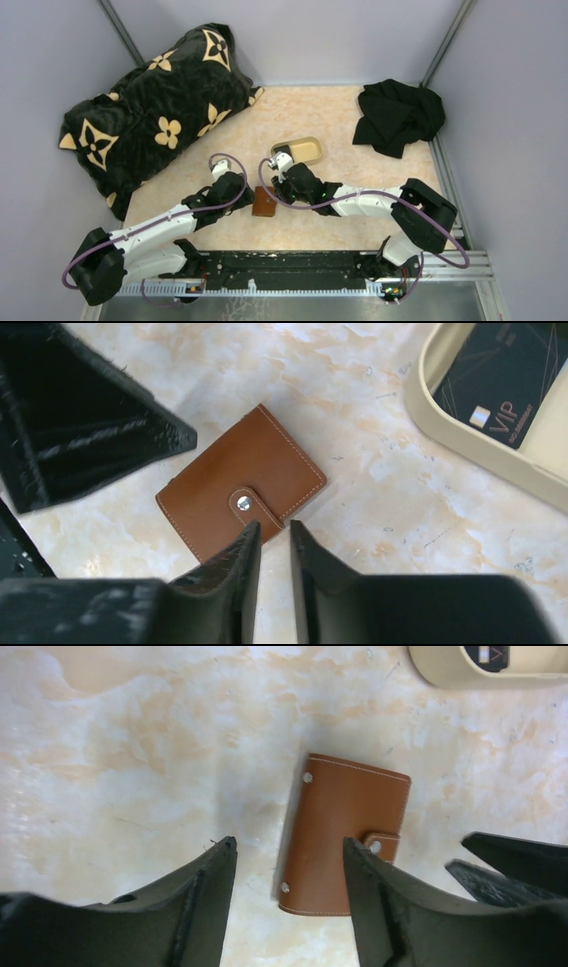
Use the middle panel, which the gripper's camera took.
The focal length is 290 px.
1. Relative to the hand, does the tan tray at (462, 443) fall on the left or right?
right
2. Relative to the hand, does the credit cards at (499, 390) fall on the left or right?
right
